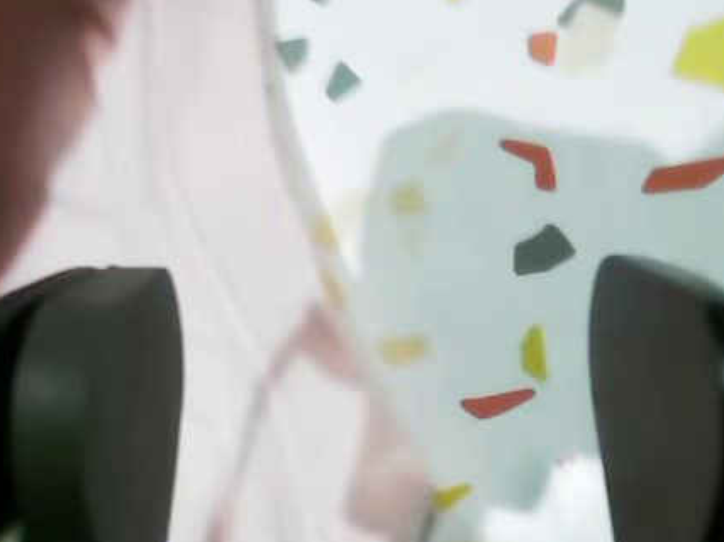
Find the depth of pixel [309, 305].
0.179 meters
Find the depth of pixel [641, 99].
0.153 meters
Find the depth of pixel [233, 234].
0.184 meters
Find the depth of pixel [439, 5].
0.166 meters
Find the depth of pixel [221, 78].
0.184 meters
